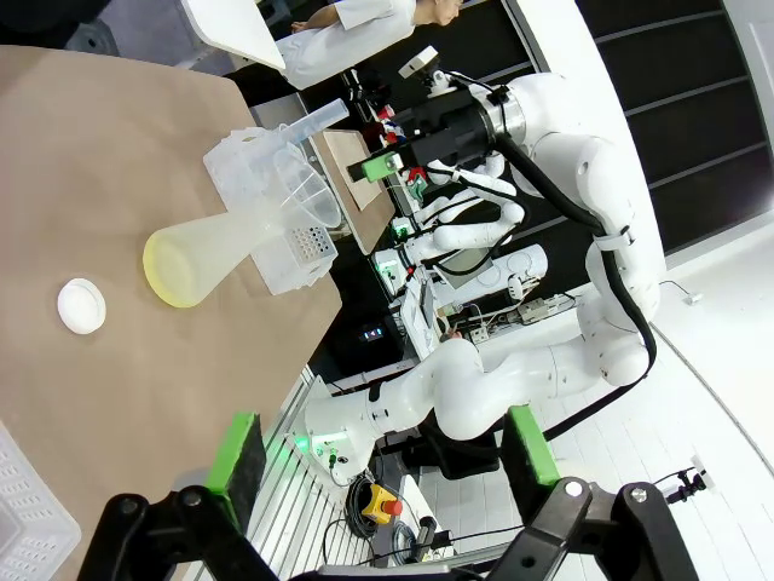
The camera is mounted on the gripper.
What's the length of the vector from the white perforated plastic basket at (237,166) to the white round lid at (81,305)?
About 37.8 cm
